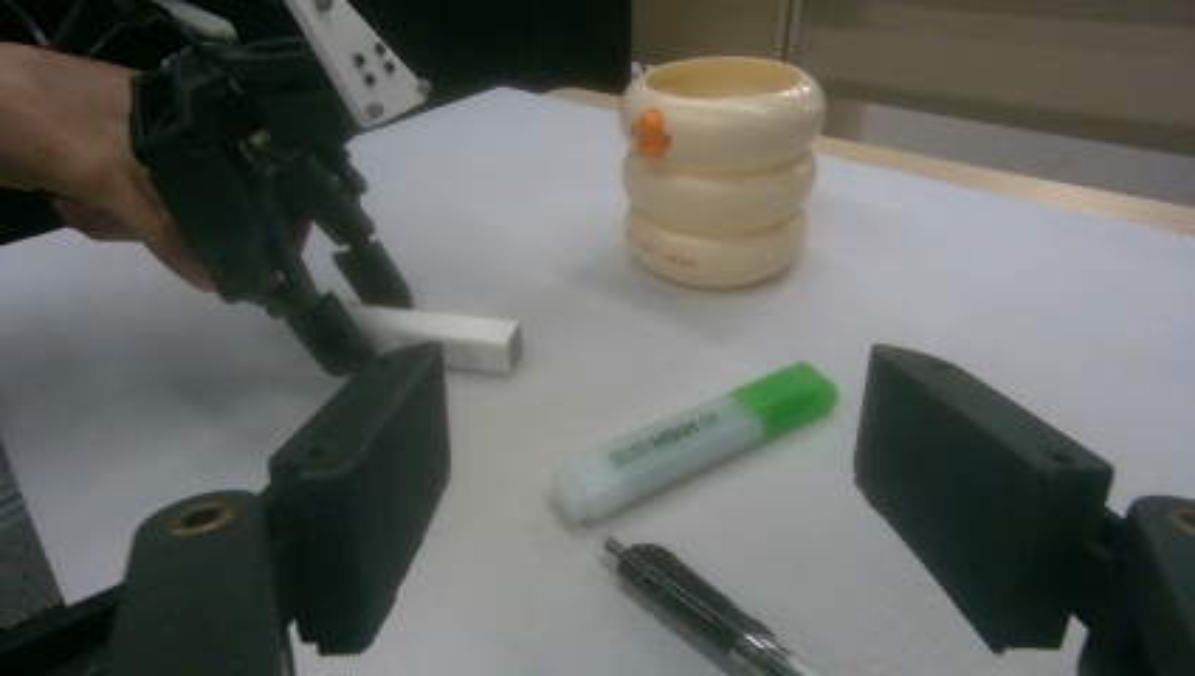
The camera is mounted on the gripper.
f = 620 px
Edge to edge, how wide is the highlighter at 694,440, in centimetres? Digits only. 2
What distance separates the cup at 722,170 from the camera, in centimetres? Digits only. 29
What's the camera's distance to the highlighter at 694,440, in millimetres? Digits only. 228
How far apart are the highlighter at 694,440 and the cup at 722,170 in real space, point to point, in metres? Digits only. 0.13
